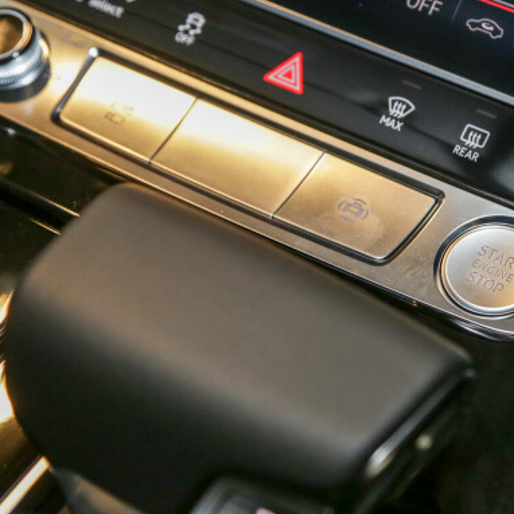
[request] Range to the point at (132, 210) (cm)? Tell me briefly.
[reply] Estimated at 37.5cm.
[request] How far does the row of black buttons at (334, 84) lie from the point of view of this shot (cm)? Tell me briefly.
[reply] Close to 45.9cm.
[request] How far is the point at (109, 123) from where the picture was taken (cm)? Tell me briefly.
[reply] I'd estimate 46.7cm.
[request] how far away is the point at (171, 300) from the camera in this shot
In cm, please. Tell me briefly.
[reply] Looks like 35.6cm.
[request] Is distance camera to the gear selector lever at (214, 388) smaller than 14cm?
[reply] no
[request] What depth would a depth sensor at the camera report for the point at (312, 503) (cm)? Tell me briefly.
[reply] Depth: 33.9cm.
[request] Roughly how far is the gear selector lever at (214, 388) from the row of black buttons at (334, 84) in the actual scene (cm)? Tell me briefly.
[reply] 14.6cm or so.
